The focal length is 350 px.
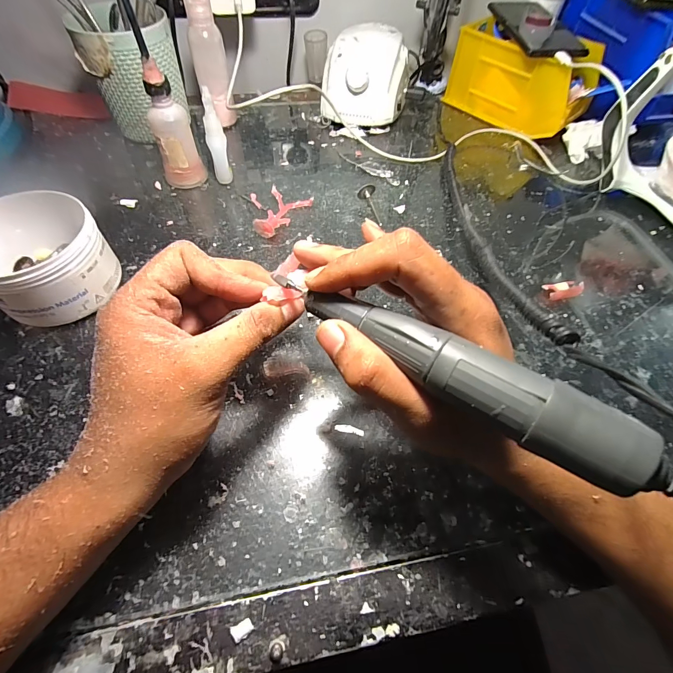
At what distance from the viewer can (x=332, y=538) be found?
8.25 inches

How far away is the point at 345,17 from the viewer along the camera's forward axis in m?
0.483

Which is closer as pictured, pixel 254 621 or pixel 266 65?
pixel 254 621

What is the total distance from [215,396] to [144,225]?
0.858 ft

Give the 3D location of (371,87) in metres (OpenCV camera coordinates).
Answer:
(0.043, -0.308, 0.432)

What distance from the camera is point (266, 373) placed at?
0.266 meters

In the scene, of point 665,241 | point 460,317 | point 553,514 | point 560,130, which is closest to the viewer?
point 460,317

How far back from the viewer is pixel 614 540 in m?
0.169

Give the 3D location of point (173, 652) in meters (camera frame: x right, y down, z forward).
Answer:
(-0.084, 0.163, 0.180)

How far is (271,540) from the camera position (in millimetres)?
207

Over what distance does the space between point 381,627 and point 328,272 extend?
191mm

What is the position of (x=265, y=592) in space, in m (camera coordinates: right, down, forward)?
(-0.040, 0.144, 0.196)

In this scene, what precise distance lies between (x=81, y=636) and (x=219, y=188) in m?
0.379

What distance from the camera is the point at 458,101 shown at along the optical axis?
1.647ft

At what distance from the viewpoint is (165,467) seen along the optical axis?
16.4cm

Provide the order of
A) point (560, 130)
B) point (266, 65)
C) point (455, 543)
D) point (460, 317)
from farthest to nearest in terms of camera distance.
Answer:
point (266, 65), point (560, 130), point (455, 543), point (460, 317)

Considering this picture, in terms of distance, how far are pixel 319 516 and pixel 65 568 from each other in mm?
125

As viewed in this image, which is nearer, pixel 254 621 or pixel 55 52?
pixel 254 621

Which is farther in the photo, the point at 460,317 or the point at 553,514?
the point at 553,514

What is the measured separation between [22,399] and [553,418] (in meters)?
0.321

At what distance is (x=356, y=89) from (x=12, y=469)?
50.0 centimetres

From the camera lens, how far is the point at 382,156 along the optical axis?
1.421ft

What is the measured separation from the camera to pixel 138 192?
374 millimetres
